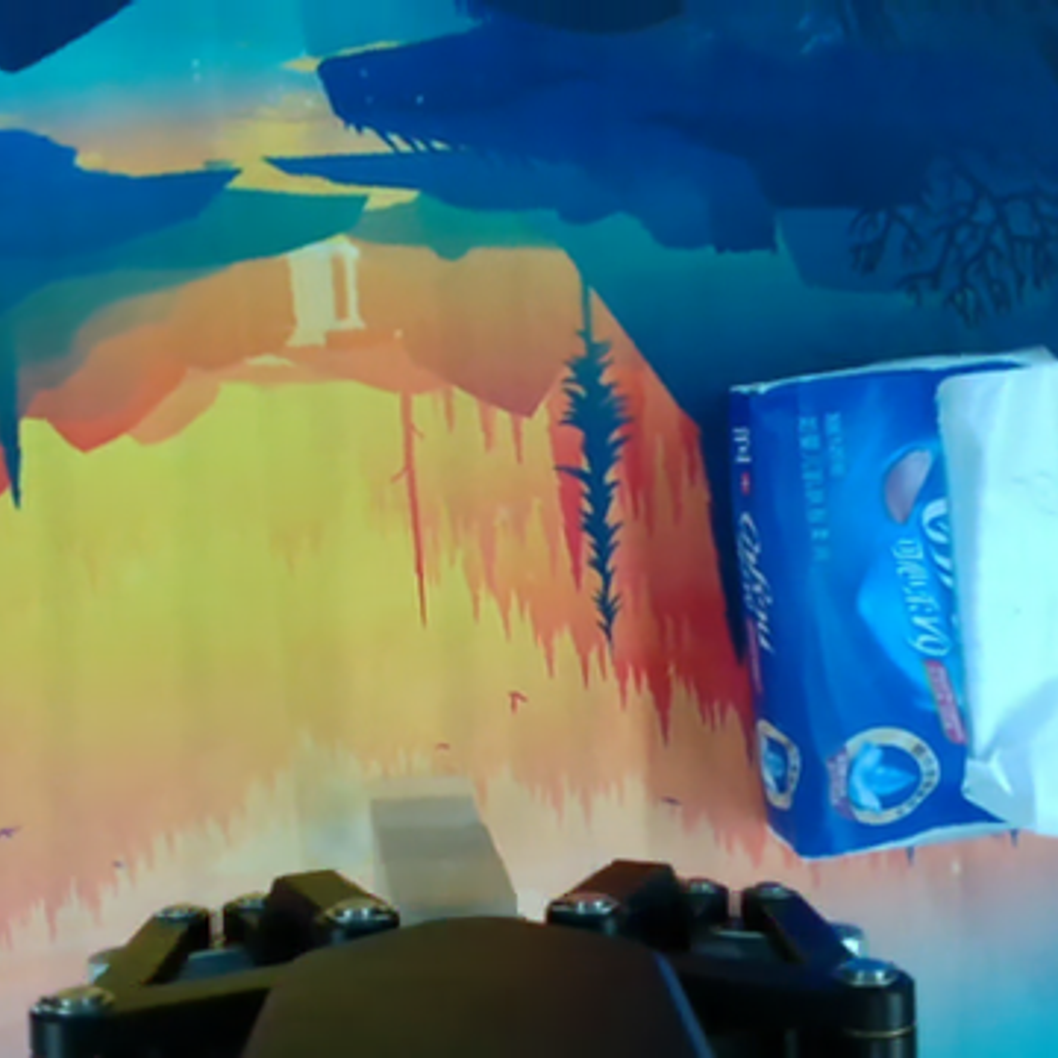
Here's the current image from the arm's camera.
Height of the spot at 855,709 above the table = 5.0 cm
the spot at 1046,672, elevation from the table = 5.1 cm
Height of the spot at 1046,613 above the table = 4.9 cm
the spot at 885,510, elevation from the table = 4.8 cm
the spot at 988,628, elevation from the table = 5.2 cm
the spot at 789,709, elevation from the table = 3.5 cm
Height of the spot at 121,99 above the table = 0.0 cm
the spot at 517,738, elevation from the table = 0.0 cm
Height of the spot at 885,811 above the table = 4.9 cm
